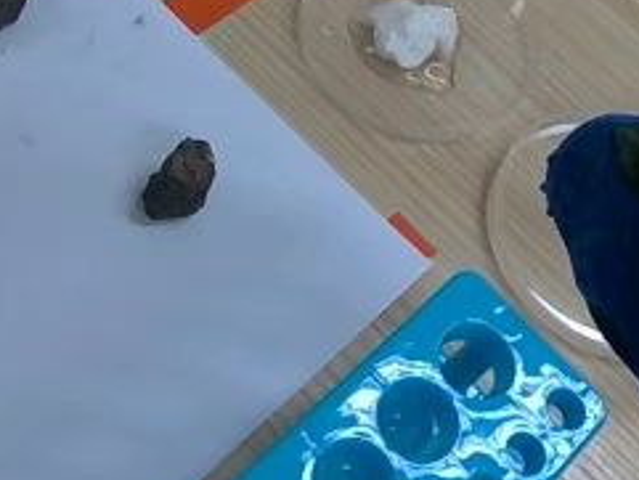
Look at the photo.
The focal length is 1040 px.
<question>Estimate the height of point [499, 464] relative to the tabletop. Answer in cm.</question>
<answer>7.3</answer>
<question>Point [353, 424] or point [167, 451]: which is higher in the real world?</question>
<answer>point [353, 424]</answer>
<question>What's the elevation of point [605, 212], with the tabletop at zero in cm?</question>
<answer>22.1</answer>
